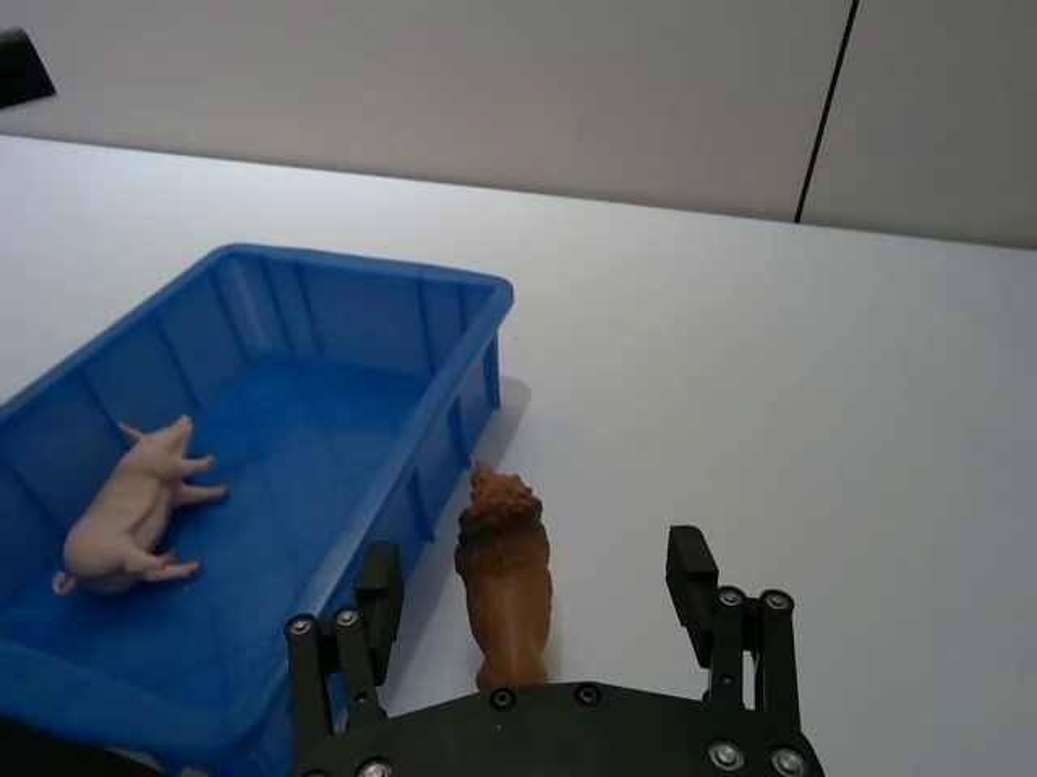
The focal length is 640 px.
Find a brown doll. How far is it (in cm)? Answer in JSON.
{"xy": [506, 567], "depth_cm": 21.6}
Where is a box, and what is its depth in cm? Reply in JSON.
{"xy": [473, 293], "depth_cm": 32.9}
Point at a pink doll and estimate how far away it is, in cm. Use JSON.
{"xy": [136, 502], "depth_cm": 27.1}
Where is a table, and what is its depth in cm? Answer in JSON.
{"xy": [778, 373], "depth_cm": 38.5}
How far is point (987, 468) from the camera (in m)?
0.326
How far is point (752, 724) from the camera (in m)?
0.104
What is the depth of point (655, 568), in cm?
28.3
